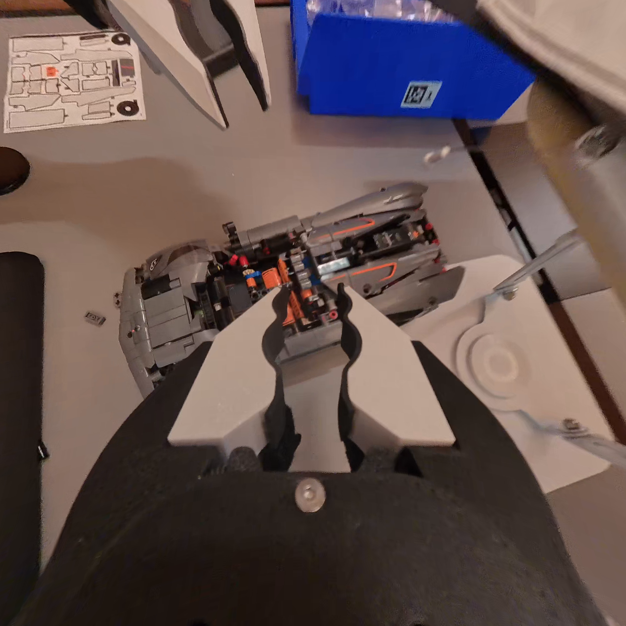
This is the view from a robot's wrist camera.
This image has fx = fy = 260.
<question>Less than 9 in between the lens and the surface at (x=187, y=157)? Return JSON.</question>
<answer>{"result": false}</answer>
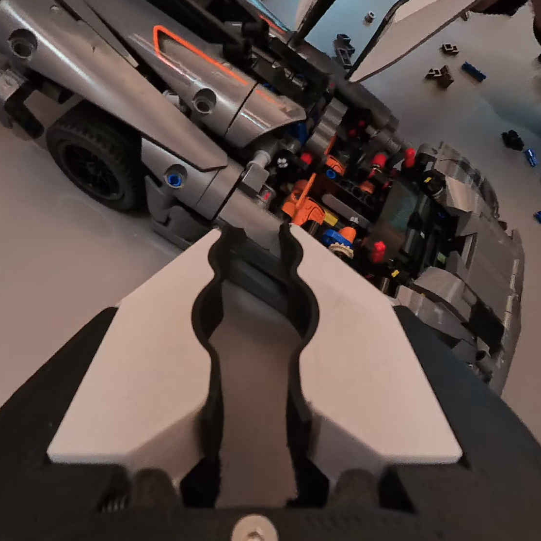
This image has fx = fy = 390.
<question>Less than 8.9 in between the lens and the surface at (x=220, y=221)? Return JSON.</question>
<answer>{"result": true}</answer>
